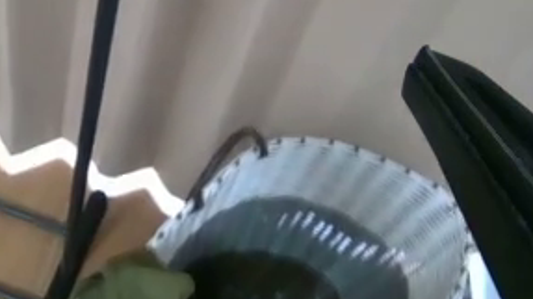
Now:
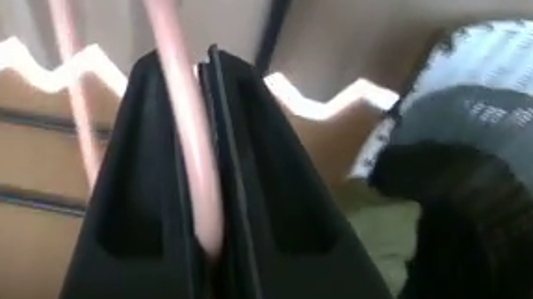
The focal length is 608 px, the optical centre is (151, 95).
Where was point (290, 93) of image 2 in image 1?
[158, 188]
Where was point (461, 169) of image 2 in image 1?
[293, 285]
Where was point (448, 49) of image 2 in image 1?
[263, 153]
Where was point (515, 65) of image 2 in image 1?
[335, 184]
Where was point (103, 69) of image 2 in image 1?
out of view
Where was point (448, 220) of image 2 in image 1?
out of view
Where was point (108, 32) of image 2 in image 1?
out of view
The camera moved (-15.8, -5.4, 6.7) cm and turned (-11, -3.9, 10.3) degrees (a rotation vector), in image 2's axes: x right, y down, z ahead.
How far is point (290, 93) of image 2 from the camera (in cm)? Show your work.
In image 1: (158, 188)
Lens distortion: small
Without the rotation = (158, 188) rotated by (11, 3.9, -10.3) degrees = (205, 65)
Disparity in x = 205 - 290 = -85 px
Pixels from centre = 205 - 151 = 54 px
Depth = (focal length * move right - pixels from centre * move ahead) / disparity = (608 * (-15.8) - 54 * 6.7) / (-85) = (-9606.4 - 361.8) / (-85) = -9968.2 / (-85) = 117.3 cm
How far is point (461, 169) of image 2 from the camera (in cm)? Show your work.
In image 1: (293, 285)
Lens distortion: small
Without the rotation = (293, 285) rotated by (11, 3.9, -10.3) degrees = (352, 135)
Disparity in x = 352 - 461 = -109 px
Pixels from centre = 352 - 151 = 201 px
Depth = (focal length * move right - pixels from centre * move ahead) / disparity = (608 * (-15.8) - 201 * 6.7) / (-109) = (-9606.4 - 1346.7) / (-109) = -10953.1 / (-109) = 100.5 cm
